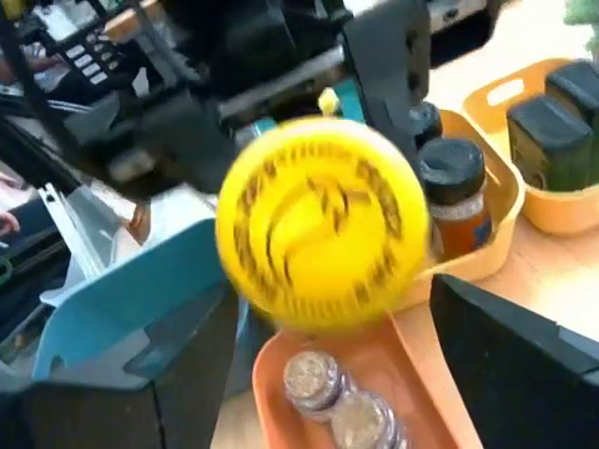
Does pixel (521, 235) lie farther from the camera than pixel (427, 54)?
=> Yep
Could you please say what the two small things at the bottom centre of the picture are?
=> Small jars or shakers
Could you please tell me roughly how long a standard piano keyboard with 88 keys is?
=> About 1.2 metres
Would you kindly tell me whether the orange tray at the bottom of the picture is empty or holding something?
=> Holding something
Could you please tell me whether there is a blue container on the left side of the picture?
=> Yes, there is a blue container on the left.
